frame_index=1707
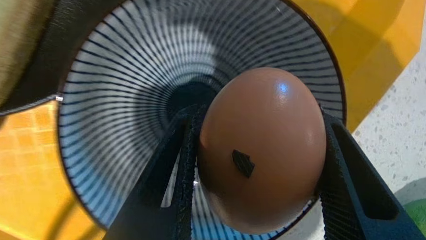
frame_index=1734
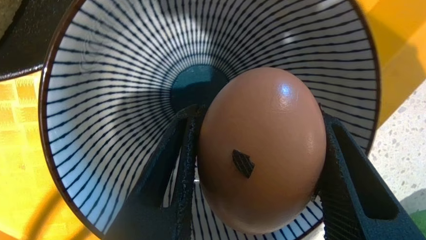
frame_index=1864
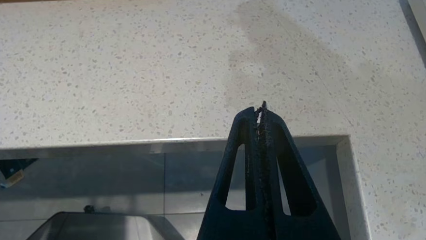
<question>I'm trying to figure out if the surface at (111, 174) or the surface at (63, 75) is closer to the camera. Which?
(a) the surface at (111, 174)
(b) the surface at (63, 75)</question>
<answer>b</answer>
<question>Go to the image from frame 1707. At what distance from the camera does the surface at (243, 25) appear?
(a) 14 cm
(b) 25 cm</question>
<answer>a</answer>
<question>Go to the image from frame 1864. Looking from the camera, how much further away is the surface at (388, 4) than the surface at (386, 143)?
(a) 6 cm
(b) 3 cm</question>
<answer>a</answer>
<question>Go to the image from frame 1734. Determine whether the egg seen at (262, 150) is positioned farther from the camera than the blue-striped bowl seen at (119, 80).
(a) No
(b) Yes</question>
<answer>a</answer>
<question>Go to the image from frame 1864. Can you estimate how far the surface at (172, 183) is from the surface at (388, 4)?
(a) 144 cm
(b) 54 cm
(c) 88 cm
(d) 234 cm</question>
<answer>c</answer>
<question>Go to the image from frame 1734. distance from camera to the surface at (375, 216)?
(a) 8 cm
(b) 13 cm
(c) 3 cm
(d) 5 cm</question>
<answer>a</answer>
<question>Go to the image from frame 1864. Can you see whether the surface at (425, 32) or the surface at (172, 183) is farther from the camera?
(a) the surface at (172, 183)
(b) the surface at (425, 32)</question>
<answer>a</answer>
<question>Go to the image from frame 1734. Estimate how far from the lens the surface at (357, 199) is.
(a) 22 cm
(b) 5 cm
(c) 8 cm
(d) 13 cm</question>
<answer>c</answer>
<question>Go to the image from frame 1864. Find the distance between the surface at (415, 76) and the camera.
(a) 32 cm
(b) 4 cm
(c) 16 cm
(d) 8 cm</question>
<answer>a</answer>
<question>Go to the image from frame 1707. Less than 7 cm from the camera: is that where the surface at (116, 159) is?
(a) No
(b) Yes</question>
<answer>a</answer>
